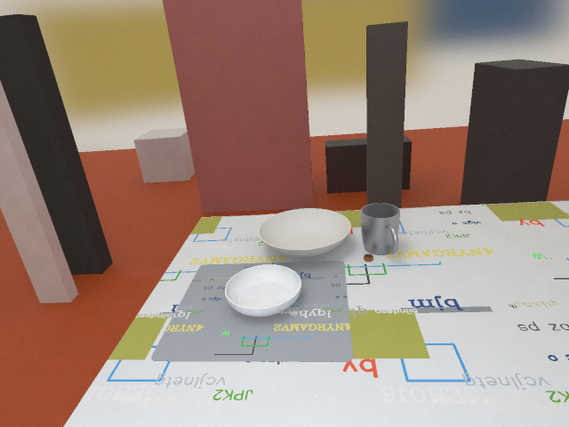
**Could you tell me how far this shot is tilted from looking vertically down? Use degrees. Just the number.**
66

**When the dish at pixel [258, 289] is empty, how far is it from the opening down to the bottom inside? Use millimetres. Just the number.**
26

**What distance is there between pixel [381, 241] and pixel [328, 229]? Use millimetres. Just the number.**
140

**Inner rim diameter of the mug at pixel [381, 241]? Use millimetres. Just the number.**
69

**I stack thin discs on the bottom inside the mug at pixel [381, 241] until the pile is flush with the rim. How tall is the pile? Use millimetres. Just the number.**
76

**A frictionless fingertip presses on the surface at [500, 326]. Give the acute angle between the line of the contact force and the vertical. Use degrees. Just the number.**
0

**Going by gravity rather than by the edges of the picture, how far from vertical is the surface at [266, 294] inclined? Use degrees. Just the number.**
90

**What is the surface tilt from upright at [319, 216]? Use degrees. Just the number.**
39

